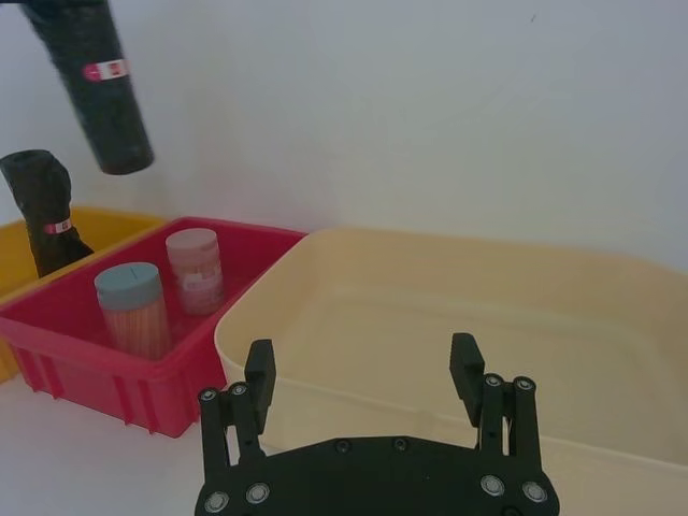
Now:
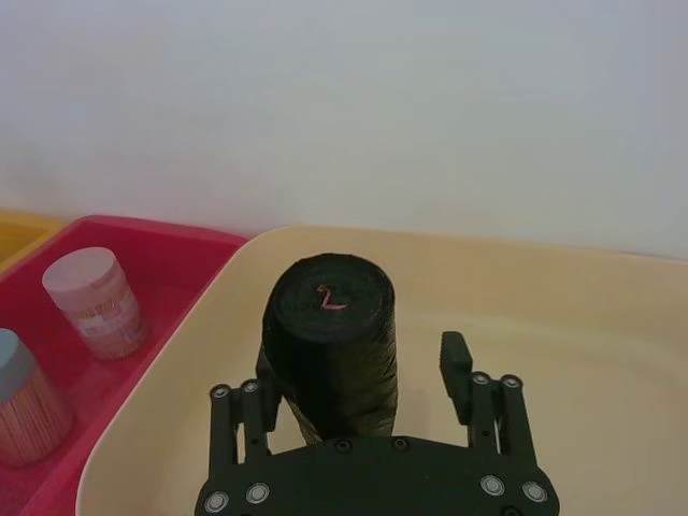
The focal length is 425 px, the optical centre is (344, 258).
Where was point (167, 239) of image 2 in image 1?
[246, 233]
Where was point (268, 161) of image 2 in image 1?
[330, 178]
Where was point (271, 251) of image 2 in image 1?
[325, 243]
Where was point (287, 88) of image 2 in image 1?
[351, 127]
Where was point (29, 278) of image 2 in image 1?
[145, 250]
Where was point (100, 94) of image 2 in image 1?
[219, 126]
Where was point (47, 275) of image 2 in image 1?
[168, 240]
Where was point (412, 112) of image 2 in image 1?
[434, 145]
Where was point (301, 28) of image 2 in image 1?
[366, 89]
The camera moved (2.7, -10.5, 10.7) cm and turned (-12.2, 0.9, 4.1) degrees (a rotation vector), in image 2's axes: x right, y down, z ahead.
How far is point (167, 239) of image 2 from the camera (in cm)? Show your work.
In image 1: (246, 233)
Lens distortion: small
With the camera's turn undone = (246, 233) rotated by (12.2, -0.9, -4.1) degrees = (230, 147)
Disparity in y = 147 - 239 = -92 px
Pixels from centre = 147 - 258 = -111 px
Depth = (focal length * move down - pixels from centre * move ahead) / disparity = (425 * (-10.5) - (-111) * 10.7) / (-92) = (-4462.5 - (-1187.7)) / (-92) = -3274.8 / (-92) = 35.6 cm
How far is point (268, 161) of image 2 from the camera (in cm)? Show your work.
In image 1: (330, 178)
Lens distortion: small
With the camera's turn undone = (330, 178) rotated by (12.2, -0.9, -4.1) degrees = (313, 80)
Disparity in y = 80 - 161 = -81 px
Pixels from centre = 80 - 258 = -178 px
Depth = (focal length * move down - pixels from centre * move ahead) / disparity = (425 * (-10.5) - (-178) * 10.7) / (-81) = (-4462.5 - (-1904.6)) / (-81) = -2557.9 / (-81) = 31.6 cm
